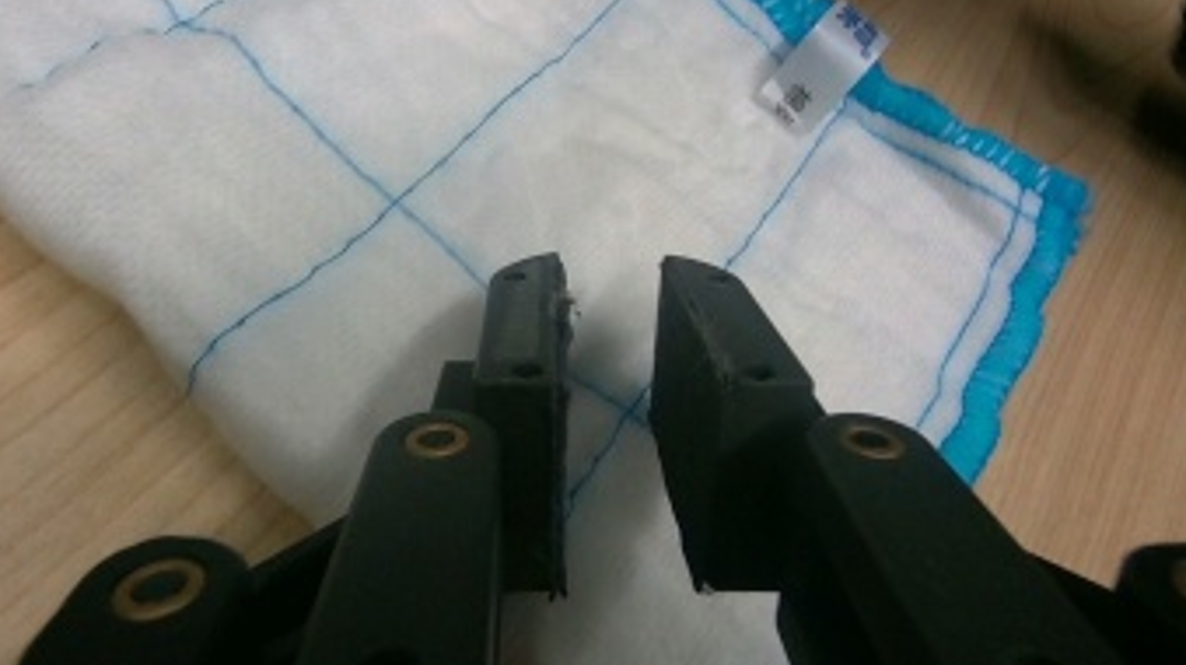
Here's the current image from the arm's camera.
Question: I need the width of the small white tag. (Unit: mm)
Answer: The true width of the small white tag is 13 millimeters.

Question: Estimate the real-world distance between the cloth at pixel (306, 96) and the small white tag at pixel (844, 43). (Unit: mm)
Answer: The distance separating the cloth at pixel (306, 96) and the small white tag at pixel (844, 43) is roughly 98 millimeters.

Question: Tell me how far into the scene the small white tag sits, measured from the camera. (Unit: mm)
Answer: In camera coordinates, the small white tag has a depth of 140 millimeters.

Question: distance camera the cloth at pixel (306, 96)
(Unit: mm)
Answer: Relative to the camera, the cloth at pixel (306, 96) sits at a depth of 127 millimeters.

